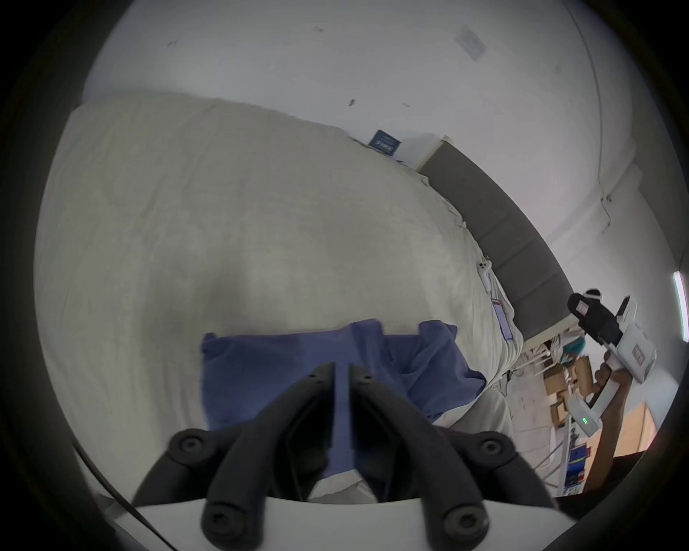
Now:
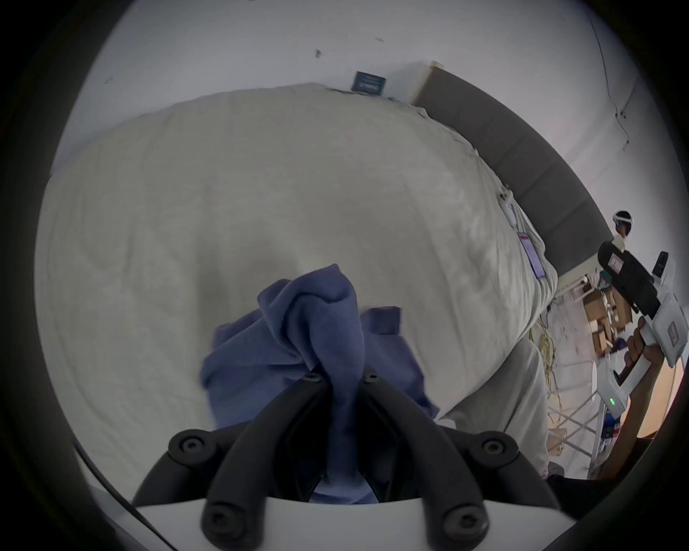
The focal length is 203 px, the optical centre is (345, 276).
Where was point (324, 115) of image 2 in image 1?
[347, 160]
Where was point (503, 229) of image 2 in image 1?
[479, 292]
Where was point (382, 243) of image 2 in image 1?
[383, 278]
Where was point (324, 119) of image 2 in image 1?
[347, 163]
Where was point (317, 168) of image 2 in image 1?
[339, 201]
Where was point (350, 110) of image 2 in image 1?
[368, 163]
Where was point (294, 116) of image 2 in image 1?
[323, 152]
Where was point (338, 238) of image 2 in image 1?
[350, 263]
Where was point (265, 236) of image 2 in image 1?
[289, 240]
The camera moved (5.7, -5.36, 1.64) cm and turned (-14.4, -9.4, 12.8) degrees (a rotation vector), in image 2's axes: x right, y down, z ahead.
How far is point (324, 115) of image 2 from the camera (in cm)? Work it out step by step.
In image 1: (347, 160)
Lens distortion: too large to triangulate
Estimated depth ≈ 47.2 cm
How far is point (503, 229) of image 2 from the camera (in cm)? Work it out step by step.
In image 1: (479, 292)
Lens distortion: too large to triangulate
Estimated depth ≈ 47.2 cm
